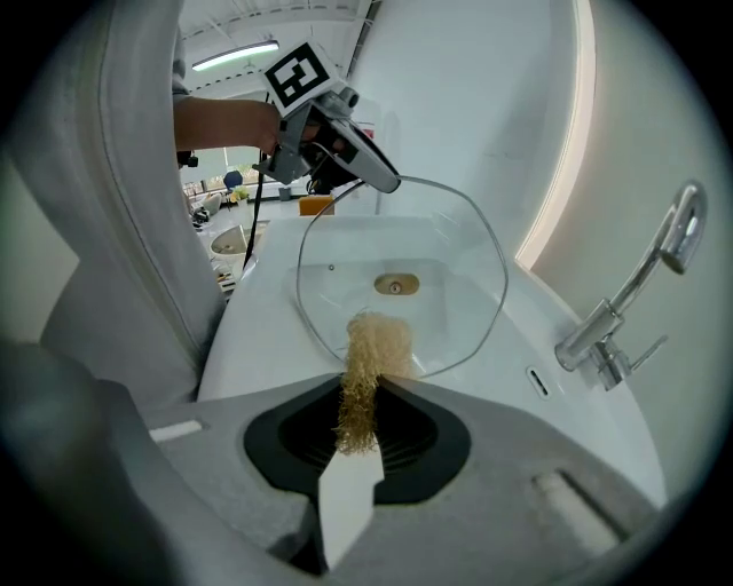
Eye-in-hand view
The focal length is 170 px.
1. Which is at less depth: point (510, 392) or point (378, 306)?
point (510, 392)
2. Camera distance of point (450, 203) (inches)?
19.0 inches
3. Can you see whether point (456, 258) or point (277, 161) is farther from the camera?
point (456, 258)
4. How much distance separates the camera from point (504, 172) (inches)?
10.8 inches
5. Judging from the image, how far is point (510, 392) from point (378, 306) (inches)?
11.2 inches
6. how far away is point (441, 315) from the camera in this shot
(in inches)
14.2 inches
